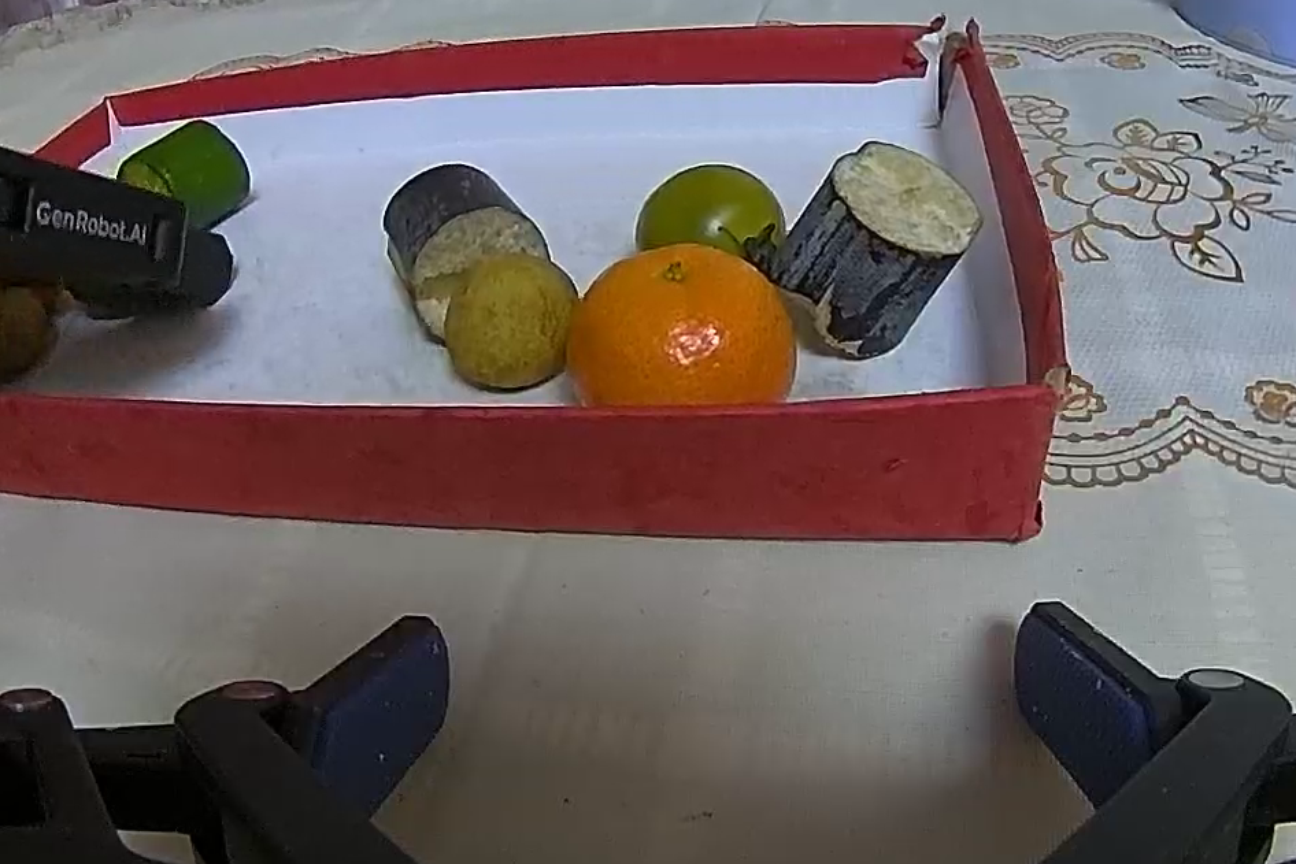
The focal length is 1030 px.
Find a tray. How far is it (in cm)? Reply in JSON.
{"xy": [304, 342], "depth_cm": 24.2}
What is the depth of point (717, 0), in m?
0.469
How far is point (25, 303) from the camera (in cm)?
23.4
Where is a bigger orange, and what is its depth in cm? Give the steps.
Location: (677, 323)
Opposite edges: (571, 326), (790, 323)
Span in pixels = sqrt((790 - 571)^2 + (326 - 323)^2) = 219 px
Real span: about 4.2 cm
Depth = focal length * real span / span in pixels = 1030 * 4.2 / 219 = 19.8 cm
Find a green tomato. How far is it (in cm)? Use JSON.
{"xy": [715, 206], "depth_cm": 22.9}
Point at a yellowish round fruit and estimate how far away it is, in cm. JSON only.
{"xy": [510, 311], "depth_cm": 20.8}
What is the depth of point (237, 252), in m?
0.283
